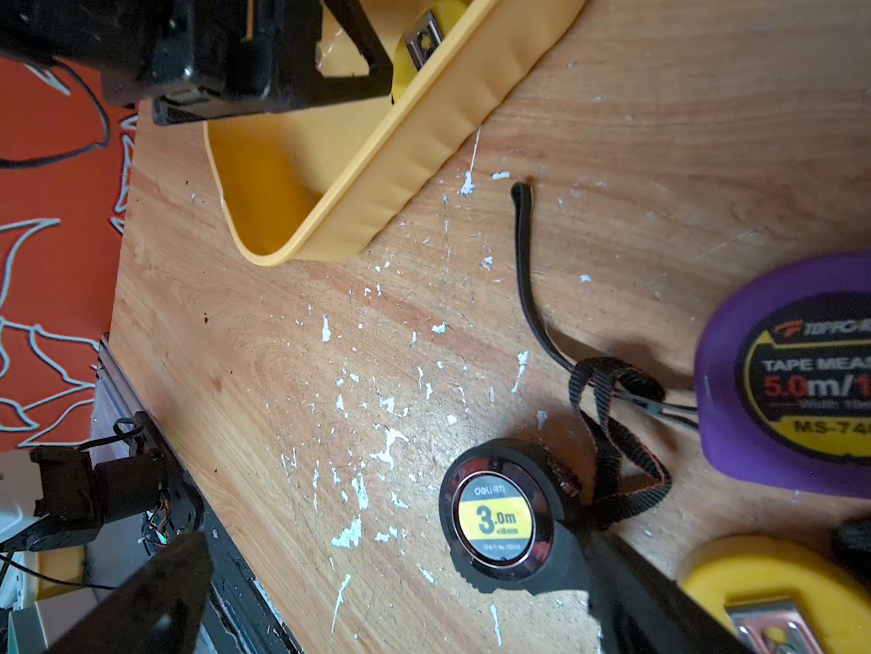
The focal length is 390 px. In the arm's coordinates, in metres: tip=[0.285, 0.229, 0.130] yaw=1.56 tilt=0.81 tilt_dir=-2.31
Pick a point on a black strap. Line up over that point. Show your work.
Black strap: pixel (859, 545)
Going straight down, the gripper lands at: (528, 477)
Gap right in the image ≈ 0.096 m
Gap up in the image ≈ -0.009 m
Image right, in the arm's axes = (cos(yaw), sin(yaw)) = (cos(1.56), sin(1.56)) = (0.011, 1.000)
Image up, in the arm's axes = (-sin(yaw), cos(yaw)) = (-1.000, 0.011)
Move = gap right · image right + gap up · image up = 0.096 · (0.011, 1.000) + (-0.009) · (-1.000, 0.011) = (0.010, 0.096) m
Goal = tip + move = (0.285, 0.229) + (0.010, 0.096) = (0.295, 0.325) m
Length of the move = √(0.010² + 0.096²) = 0.097 m
Already lined up (within 0.02 m)? 0.097 ≥ 0.02, so no
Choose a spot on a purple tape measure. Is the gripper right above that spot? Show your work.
Purple tape measure: pixel (832, 358)
Going straight down, the gripper lands at: (528, 477)
Gap right in the image ≈ 0.086 m
Gap up in the image ≈ 0.047 m
Image right, in the arm's axes = (cos(yaw), sin(yaw)) = (cos(1.56), sin(1.56)) = (0.011, 1.000)
Image up, in the arm's axes = (-sin(yaw), cos(yaw)) = (-1.000, 0.011)
Move = gap right · image right + gap up · image up = 0.086 · (0.011, 1.000) + 0.047 · (-1.000, 0.011) = (-0.046, 0.087) m
Goal = tip + move = (0.285, 0.229) + (-0.046, 0.087) = (0.239, 0.316) m
Length of the move = √((-0.046)² + 0.087²) = 0.098 m
Lined up (within 0.02 m)? 0.098 ≥ 0.02, so no
